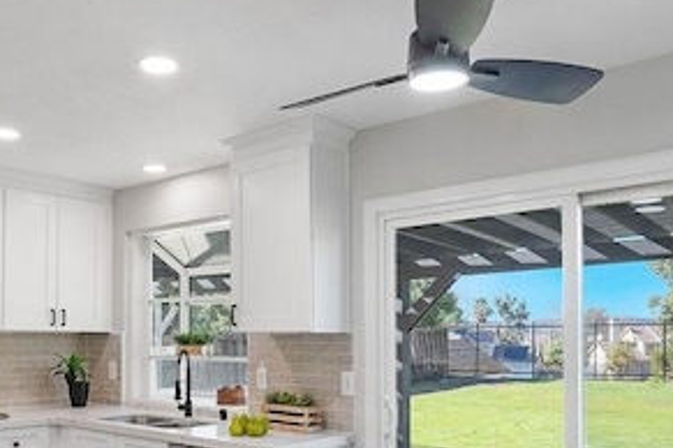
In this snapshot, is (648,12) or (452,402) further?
(452,402)

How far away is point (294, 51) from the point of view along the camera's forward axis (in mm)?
2925

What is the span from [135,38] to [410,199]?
163 cm

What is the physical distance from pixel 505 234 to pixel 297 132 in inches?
44.7

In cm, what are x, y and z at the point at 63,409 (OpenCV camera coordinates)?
(-192, 130, 476)

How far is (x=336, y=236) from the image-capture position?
386cm

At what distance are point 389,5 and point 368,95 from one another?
0.87 meters

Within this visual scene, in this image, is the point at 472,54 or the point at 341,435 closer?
the point at 472,54

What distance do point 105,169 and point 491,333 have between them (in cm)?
259

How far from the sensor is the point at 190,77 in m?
3.12

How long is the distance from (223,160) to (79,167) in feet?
3.04

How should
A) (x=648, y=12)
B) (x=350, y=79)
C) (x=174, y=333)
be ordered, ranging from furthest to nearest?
(x=174, y=333) > (x=350, y=79) > (x=648, y=12)

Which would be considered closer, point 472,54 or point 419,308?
point 472,54

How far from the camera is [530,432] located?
133 inches

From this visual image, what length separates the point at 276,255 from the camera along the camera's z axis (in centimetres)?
382

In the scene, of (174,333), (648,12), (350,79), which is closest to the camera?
(648,12)

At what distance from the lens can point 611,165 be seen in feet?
10.5

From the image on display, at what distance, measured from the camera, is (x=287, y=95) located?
3.41 metres

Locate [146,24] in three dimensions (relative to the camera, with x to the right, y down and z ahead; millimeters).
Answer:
(-678, -693, 2608)

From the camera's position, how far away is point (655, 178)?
123 inches

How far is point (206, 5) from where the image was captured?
2511 millimetres

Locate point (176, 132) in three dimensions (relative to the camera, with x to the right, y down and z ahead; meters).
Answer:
(-0.86, -0.47, 3.87)

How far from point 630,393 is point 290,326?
1.57m
